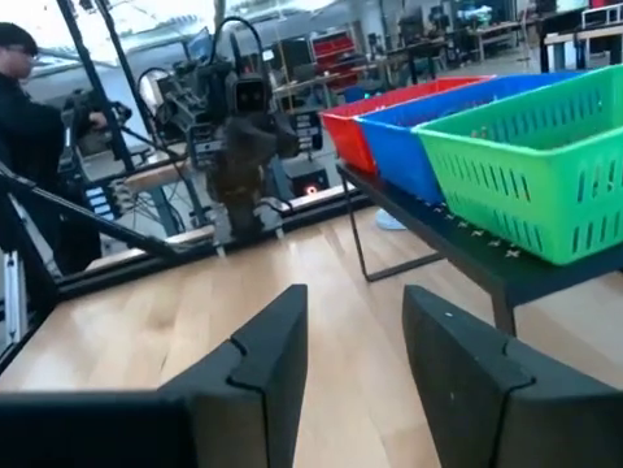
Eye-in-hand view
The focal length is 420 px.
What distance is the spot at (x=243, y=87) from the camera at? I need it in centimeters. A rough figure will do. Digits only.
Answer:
55
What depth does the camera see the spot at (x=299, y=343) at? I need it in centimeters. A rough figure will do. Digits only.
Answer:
8
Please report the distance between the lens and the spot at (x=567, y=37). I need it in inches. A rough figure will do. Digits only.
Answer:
130
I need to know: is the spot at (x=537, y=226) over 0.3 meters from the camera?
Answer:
no
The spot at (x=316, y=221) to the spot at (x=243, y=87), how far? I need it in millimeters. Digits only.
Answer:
289
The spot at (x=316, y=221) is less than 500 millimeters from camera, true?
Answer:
no
